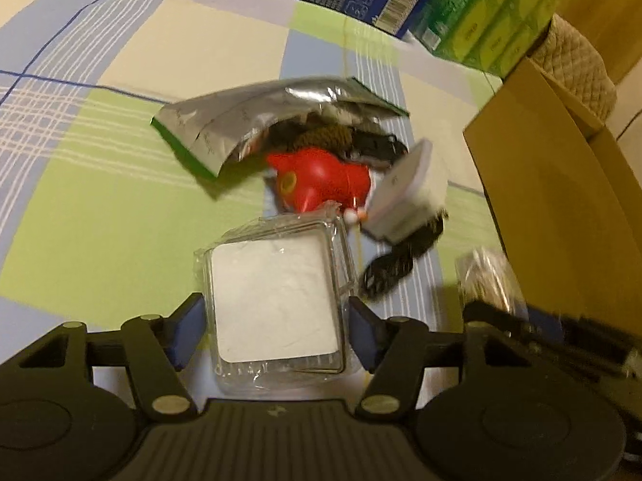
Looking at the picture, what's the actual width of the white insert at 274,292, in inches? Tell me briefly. About 1.9 inches, judging by the image.
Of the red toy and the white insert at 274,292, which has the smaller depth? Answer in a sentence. Pretty sure it's the white insert.
